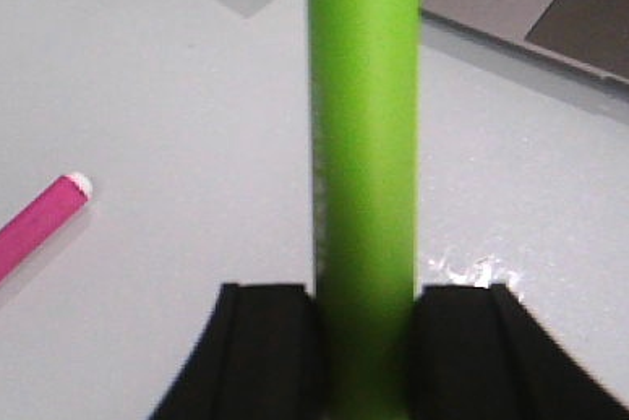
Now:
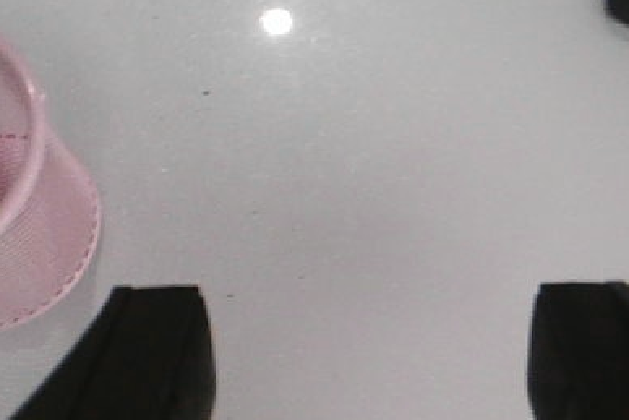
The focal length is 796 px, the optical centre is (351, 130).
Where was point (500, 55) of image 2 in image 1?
out of view
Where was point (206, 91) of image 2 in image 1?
out of view
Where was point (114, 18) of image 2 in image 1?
hidden
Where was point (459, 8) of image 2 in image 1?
out of view
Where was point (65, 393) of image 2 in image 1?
on the gripper
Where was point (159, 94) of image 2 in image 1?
out of view
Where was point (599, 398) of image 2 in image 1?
on the gripper
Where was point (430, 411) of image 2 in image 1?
out of view
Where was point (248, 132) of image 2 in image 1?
out of view
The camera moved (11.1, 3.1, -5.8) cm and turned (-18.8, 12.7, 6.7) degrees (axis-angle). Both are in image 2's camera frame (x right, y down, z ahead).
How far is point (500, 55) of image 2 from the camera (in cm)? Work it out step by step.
Match in image 1: out of view, so can't triangulate
Estimated depth ≈ 37.5 cm
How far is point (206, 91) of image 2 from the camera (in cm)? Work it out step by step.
Match in image 1: out of view, so can't triangulate
Estimated depth ≈ 35.8 cm
